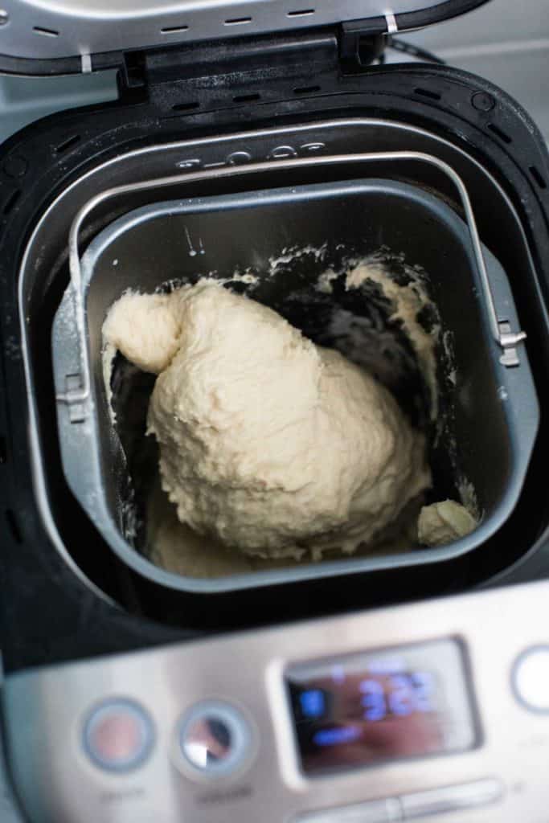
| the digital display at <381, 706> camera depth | 382 millimeters |
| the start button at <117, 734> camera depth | 378 millimeters |
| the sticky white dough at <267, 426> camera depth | 483 millimeters |
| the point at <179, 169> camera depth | 472 millimeters |
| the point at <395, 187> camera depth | 469 millimeters |
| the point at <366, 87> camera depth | 464 millimeters |
